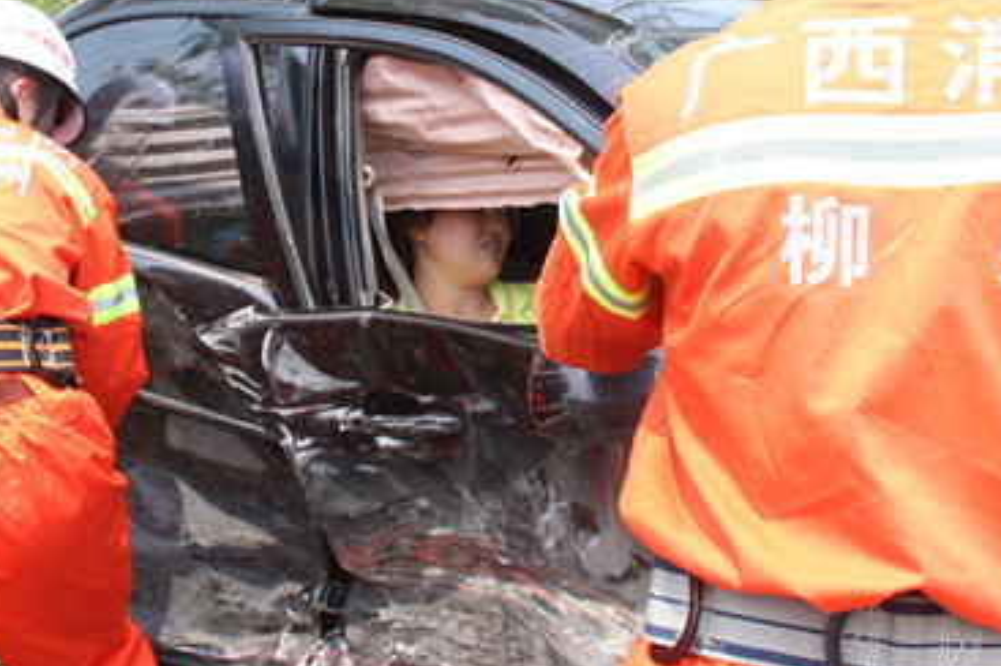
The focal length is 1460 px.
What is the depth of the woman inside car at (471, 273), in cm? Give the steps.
Endpoints: (389, 218), (533, 321)
True span ~ 37.5 cm
Apparent span = sqrt((533 - 389)**2 + (321 - 218)**2) = 177 px
Distance = focal length * true span / apparent span = 1460 * 37.5 / 177 = 309.3 cm
